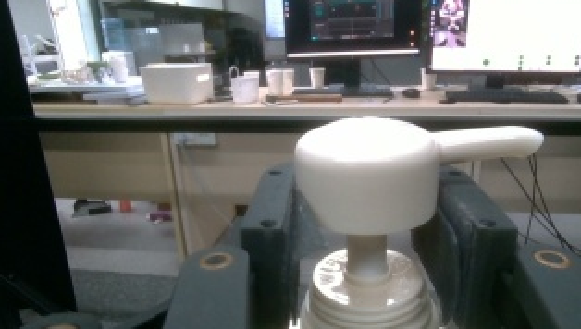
Work out whether the spot at (541, 47) or the spot at (15, 89) is the more distant one.
The spot at (541, 47).
How far off is the spot at (472, 73) from whoever took this picture? (Unit: metres) A rough figure will do.
1.6 m.
Which of the spot at (289, 60) and the spot at (167, 76) is at the greater distance from the camera?
The spot at (289, 60).
what is distance of the spot at (387, 289) to the camera
(Unit: metres) A rough figure will do.
0.1 m.
